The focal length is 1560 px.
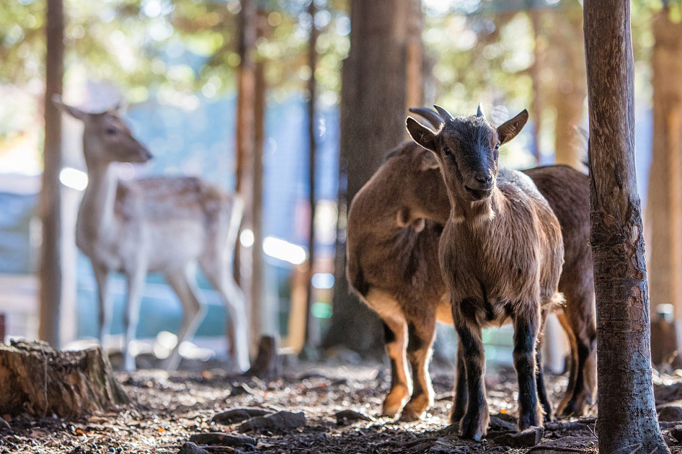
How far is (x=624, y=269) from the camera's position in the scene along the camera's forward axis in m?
7.44

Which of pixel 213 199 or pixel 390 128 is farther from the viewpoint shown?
pixel 213 199

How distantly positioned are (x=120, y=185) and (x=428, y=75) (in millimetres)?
4381

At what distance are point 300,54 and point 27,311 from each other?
7.69 m

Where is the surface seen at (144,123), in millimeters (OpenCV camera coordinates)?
(-7429, -3912, 58913)

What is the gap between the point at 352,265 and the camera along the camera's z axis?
38.8 feet

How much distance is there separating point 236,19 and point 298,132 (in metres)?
39.7

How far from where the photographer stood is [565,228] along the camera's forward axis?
1140 centimetres

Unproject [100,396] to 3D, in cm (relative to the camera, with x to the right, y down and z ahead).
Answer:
(-174, 123, 1124)

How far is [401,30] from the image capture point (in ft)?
60.2

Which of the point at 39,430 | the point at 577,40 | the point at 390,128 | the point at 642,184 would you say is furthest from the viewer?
the point at 642,184

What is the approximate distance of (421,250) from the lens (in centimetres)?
1155

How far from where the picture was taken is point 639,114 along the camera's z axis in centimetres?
5461

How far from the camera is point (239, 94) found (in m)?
24.4

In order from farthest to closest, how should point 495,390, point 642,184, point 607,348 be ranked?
point 642,184, point 495,390, point 607,348

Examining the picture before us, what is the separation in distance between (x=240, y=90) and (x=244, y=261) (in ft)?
9.02

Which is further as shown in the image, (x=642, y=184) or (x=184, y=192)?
(x=642, y=184)

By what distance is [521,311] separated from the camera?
928 centimetres

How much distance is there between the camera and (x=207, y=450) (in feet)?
29.8

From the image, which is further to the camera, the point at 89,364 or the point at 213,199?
the point at 213,199

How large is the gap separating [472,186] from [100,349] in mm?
3878

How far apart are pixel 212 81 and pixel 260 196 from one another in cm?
296

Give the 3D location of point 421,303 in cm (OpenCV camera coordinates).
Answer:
(58, 56, 1130)
